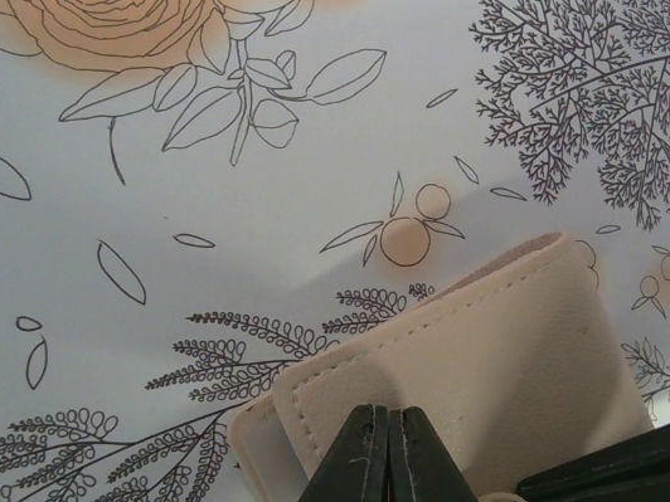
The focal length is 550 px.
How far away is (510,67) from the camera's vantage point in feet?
0.411

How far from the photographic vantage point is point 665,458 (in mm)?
84

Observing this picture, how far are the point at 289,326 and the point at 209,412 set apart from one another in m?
0.021

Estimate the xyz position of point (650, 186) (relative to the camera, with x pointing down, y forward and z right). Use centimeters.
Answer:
(-1.7, 13.6, 8.3)

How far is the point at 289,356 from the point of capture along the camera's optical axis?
10.7cm

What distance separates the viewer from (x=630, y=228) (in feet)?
0.438

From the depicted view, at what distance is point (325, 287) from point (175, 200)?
0.033 meters

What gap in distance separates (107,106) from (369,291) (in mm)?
60

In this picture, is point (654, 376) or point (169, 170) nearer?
point (169, 170)

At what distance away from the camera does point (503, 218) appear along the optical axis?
0.123 metres

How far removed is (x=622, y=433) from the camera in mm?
106

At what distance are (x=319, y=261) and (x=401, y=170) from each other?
26mm

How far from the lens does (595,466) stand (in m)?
0.091

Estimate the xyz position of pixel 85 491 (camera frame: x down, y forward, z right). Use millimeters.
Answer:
(41, 96, -42)

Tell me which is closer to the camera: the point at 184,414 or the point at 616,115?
the point at 184,414

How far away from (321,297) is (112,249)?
1.54 inches

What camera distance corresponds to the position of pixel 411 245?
116mm

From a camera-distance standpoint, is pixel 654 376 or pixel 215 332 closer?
pixel 215 332

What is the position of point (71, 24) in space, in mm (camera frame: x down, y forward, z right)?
(-40, 99, -46)

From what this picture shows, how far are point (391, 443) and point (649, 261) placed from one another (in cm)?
9.5

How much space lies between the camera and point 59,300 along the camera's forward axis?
0.317ft
